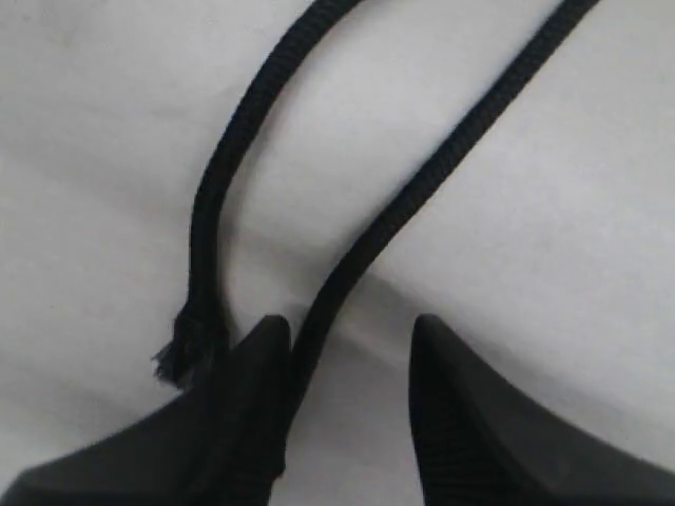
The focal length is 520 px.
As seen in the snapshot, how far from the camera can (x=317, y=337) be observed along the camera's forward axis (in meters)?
0.141

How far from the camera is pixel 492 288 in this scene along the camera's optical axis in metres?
0.143

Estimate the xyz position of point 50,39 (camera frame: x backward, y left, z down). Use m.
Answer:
(-0.138, 0.075, -0.051)

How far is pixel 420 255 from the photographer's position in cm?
14.2

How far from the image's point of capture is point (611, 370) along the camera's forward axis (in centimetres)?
14.4

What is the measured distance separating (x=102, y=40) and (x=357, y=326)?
4.02 inches

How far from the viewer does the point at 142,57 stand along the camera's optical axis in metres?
0.138

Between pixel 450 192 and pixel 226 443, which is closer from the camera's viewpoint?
pixel 226 443

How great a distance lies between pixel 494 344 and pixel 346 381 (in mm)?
42

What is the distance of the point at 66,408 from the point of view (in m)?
0.149

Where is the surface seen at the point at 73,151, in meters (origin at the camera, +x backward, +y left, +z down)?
(-0.141, 0.071, -0.022)

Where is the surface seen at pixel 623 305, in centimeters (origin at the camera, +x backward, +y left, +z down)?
(-14.2, -7.8, 2.0)

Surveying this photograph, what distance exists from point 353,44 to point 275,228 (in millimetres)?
53

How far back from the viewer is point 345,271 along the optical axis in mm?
139

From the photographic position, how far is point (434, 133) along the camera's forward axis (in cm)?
13.8

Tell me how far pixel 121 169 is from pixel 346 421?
0.307 ft

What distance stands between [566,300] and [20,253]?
15.0 centimetres

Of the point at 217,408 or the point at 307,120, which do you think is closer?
the point at 217,408

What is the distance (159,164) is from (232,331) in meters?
0.050

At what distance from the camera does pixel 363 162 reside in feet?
0.459

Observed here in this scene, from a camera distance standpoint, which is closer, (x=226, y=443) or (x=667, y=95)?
(x=226, y=443)
